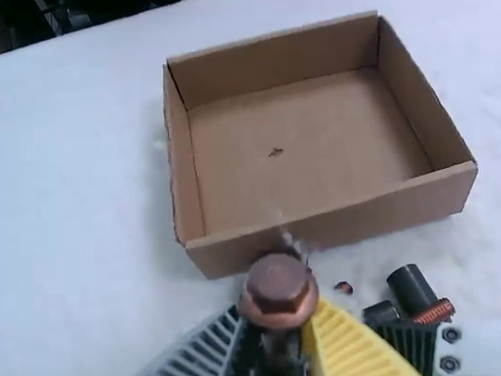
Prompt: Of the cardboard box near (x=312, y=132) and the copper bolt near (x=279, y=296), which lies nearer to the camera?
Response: the copper bolt

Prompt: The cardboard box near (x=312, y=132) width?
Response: 16.0 cm

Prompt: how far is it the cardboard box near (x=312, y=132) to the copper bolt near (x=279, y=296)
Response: 20.9 cm

